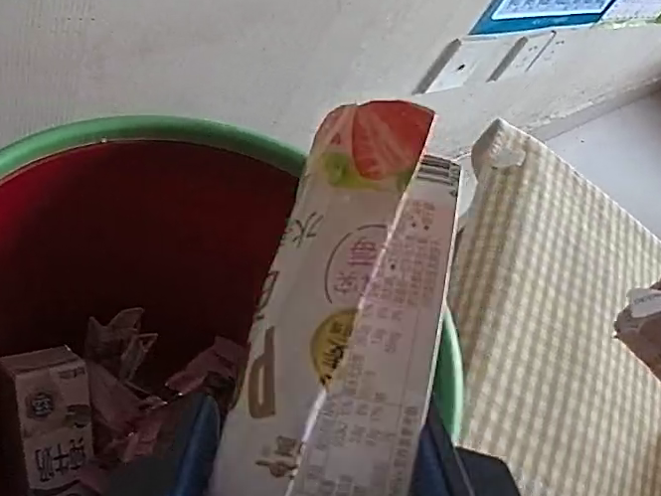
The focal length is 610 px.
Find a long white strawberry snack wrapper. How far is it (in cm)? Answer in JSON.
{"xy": [368, 147], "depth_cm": 11.9}
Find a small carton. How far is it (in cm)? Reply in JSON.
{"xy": [43, 385], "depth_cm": 33.5}
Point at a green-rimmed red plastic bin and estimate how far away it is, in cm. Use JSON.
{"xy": [103, 215], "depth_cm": 32.3}
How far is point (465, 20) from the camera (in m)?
0.610
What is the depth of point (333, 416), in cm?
10.2
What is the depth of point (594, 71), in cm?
114.9
